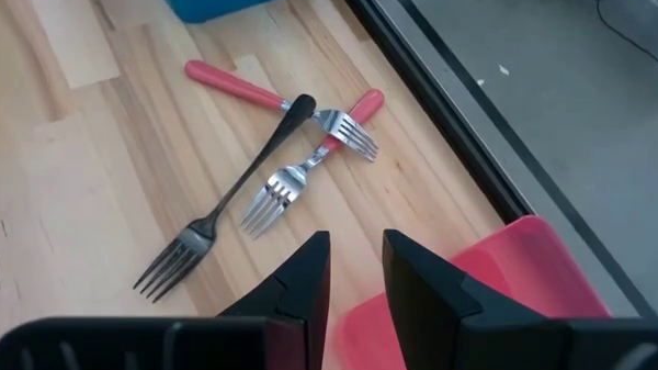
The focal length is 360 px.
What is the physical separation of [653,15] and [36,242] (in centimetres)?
300.4

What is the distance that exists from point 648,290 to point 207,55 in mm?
1801

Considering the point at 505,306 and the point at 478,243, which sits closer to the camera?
the point at 505,306

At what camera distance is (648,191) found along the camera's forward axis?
1.59 m

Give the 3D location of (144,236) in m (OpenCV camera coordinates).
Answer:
(-0.139, 0.039, 0.265)

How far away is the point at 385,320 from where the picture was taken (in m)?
0.28

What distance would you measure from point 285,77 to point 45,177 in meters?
0.22

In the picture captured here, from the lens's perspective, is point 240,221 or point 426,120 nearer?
point 240,221

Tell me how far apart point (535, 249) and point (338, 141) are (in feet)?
0.61

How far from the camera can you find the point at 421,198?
333 millimetres

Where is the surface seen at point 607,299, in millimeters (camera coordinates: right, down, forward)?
(1043, 428, 1331)

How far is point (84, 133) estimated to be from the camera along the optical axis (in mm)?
284

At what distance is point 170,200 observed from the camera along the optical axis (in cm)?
28.0

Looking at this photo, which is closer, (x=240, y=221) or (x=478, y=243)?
(x=240, y=221)

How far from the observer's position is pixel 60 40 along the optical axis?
31.0 cm

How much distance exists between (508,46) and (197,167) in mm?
1871

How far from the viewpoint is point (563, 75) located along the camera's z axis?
174.9 centimetres

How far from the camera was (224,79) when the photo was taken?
0.32 m

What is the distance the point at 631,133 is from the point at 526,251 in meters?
1.94

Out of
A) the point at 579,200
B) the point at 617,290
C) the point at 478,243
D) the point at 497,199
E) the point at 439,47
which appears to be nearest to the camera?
the point at 478,243

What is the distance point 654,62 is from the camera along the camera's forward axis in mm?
1951

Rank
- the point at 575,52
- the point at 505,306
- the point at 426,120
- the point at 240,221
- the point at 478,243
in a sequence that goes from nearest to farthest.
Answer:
the point at 505,306
the point at 240,221
the point at 478,243
the point at 426,120
the point at 575,52

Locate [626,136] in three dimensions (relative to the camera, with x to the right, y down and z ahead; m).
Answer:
(1.423, -0.231, 1.689)
